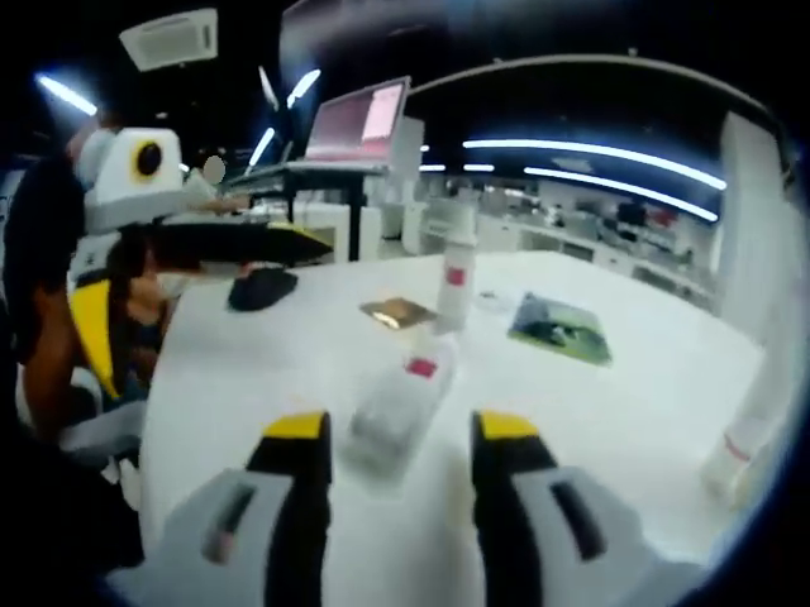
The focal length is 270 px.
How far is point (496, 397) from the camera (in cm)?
16.4
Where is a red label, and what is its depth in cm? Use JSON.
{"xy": [423, 367], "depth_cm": 14.4}
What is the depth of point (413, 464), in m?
0.114
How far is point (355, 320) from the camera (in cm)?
25.8
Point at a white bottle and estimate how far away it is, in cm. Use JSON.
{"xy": [460, 253], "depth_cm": 22.9}
